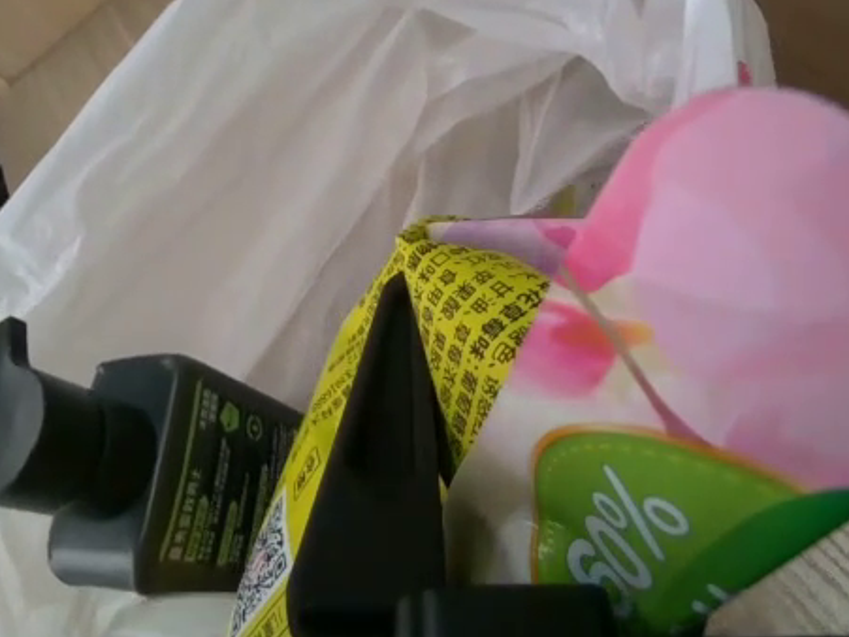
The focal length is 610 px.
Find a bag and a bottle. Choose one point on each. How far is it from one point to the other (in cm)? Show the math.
Bag: at (313, 114), depth ≈ 23.6 cm
Bottle: at (142, 457), depth ≈ 15.0 cm
Difference across the image ≈ 11.8 cm
Depth difference = 23.6 - 15.0 = 8.6 cm
Total distance = √(difference across the image² + depth difference²) = √(11.8² + 8.6²) = 14.6 cm
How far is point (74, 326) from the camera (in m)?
0.226
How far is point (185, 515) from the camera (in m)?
0.157
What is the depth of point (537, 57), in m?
0.241
